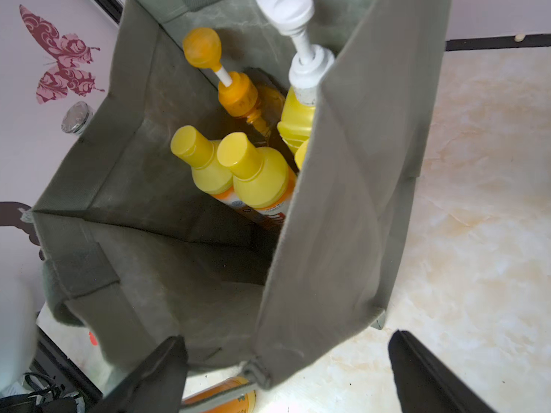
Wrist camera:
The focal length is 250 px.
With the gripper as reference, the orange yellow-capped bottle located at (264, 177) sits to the left.
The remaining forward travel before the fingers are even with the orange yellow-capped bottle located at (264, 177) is 136 mm.
